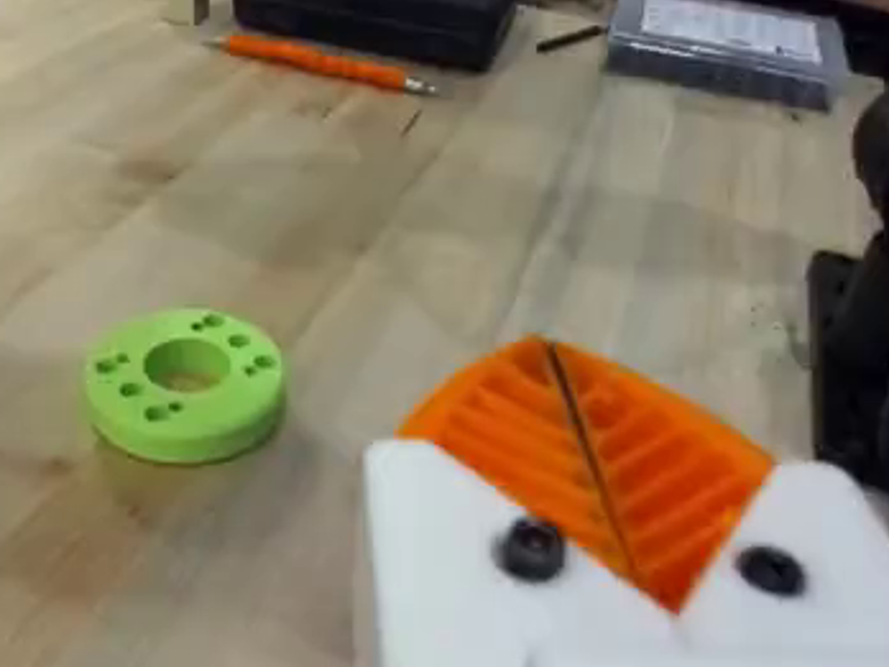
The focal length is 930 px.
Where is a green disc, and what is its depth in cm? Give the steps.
Pixel: (187, 366)
Edges: (85, 387), (284, 387)
Size in pixels = 284 − 85 = 199 px
Physical size ≈ 8.5 cm
Depth = focal length × physical size / size in pixels = 930 × 8.5 / 199 = 39.7 cm
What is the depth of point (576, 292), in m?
0.52
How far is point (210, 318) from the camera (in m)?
0.44
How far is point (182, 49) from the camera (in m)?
0.78
